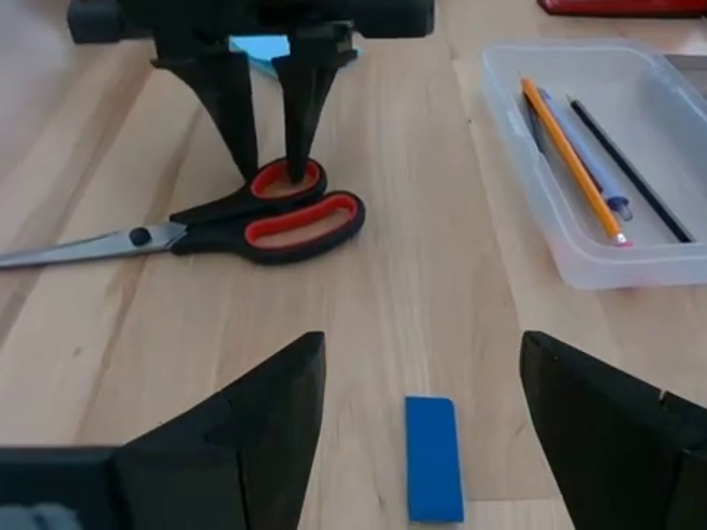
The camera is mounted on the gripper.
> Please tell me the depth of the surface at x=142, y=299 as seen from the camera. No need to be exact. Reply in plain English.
Along the camera's viewing axis, the surface at x=142, y=299 is 23 cm out.
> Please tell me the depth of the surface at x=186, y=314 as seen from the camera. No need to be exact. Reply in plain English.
Along the camera's viewing axis, the surface at x=186, y=314 is 23 cm out.
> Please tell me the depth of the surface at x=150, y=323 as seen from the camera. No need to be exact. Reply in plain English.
Along the camera's viewing axis, the surface at x=150, y=323 is 22 cm out.
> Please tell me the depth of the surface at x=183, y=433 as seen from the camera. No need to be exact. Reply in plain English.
Along the camera's viewing axis, the surface at x=183, y=433 is 6 cm out.
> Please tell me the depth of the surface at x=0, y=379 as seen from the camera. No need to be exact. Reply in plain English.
Along the camera's viewing axis, the surface at x=0, y=379 is 20 cm out.
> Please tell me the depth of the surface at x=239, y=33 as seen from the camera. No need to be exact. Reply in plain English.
Along the camera's viewing axis, the surface at x=239, y=33 is 24 cm out.
